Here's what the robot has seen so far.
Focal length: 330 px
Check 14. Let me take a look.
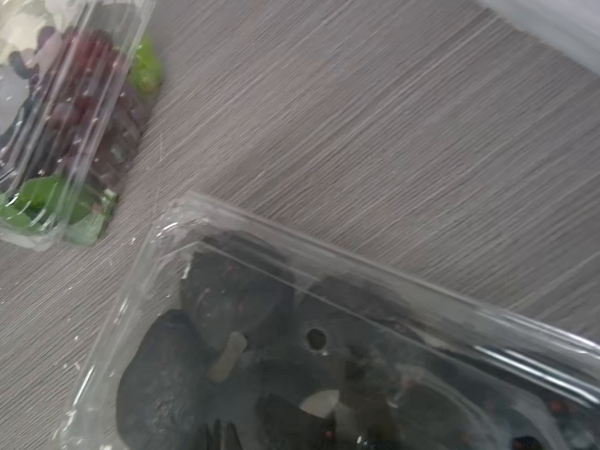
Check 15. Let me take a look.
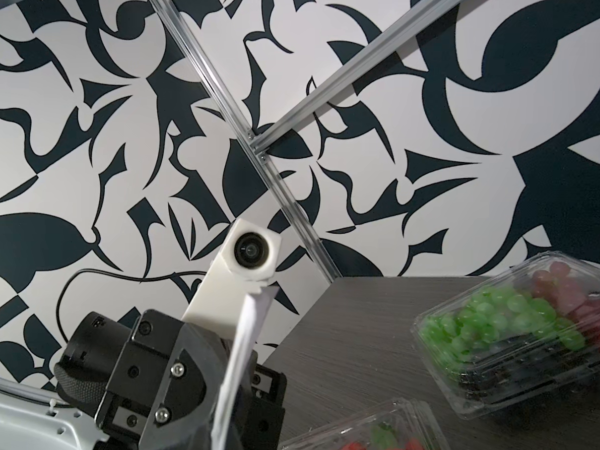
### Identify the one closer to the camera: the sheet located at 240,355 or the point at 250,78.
the sheet located at 240,355

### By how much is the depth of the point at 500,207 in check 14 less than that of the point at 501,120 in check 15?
32.8 cm

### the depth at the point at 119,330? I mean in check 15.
23.2 cm

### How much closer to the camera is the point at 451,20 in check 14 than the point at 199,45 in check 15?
54.4 cm

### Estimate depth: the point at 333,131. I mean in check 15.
73.0 cm

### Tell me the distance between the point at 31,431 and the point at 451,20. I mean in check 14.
41.6 cm

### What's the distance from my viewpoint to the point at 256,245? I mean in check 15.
20.2 cm

